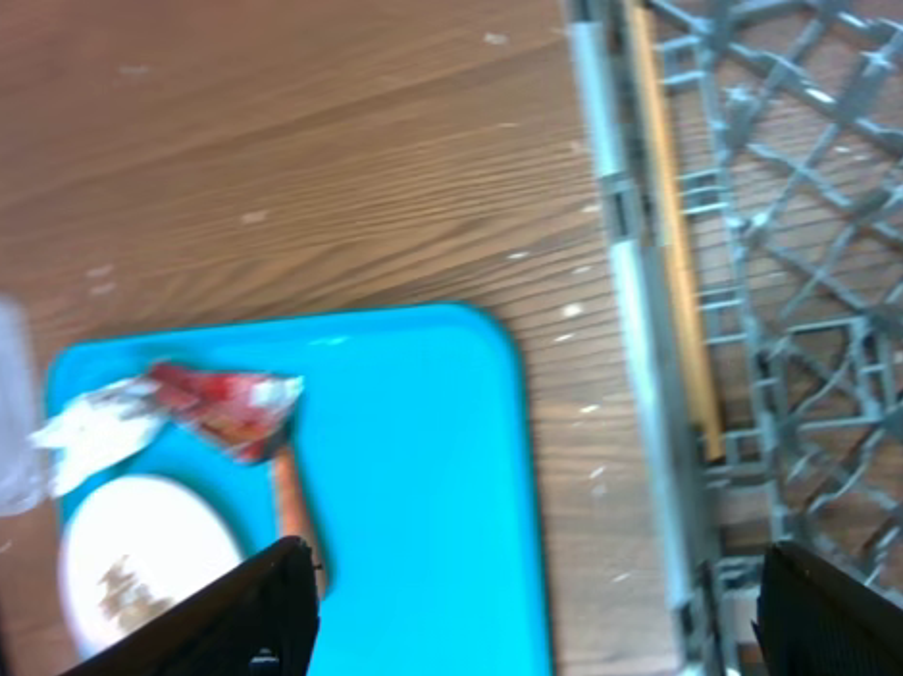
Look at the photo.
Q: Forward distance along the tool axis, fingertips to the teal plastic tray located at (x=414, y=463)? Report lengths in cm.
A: About 27.7 cm.
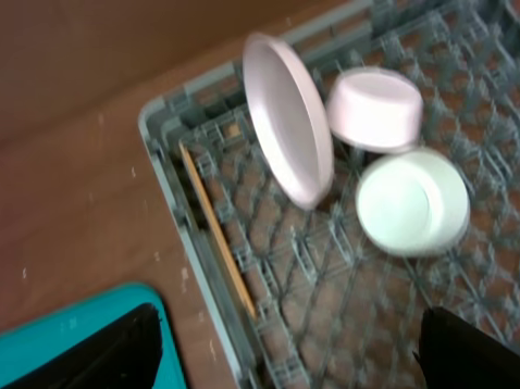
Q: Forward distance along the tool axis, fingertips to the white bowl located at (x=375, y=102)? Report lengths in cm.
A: About 30.8 cm.
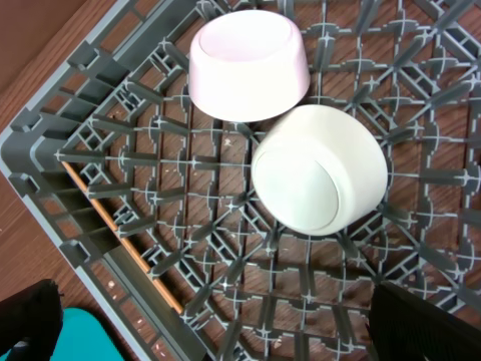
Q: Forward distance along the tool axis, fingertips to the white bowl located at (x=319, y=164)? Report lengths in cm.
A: About 15.9 cm.
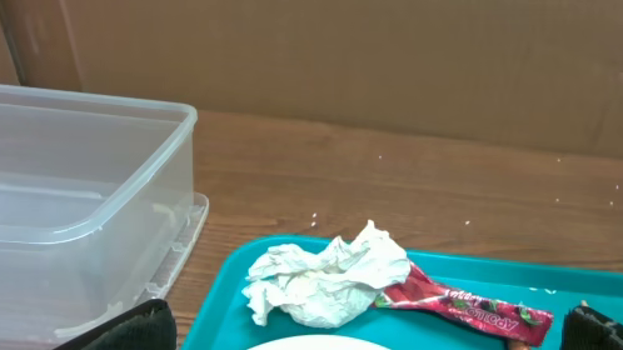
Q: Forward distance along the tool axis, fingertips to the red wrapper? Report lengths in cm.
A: About 14.0 cm.
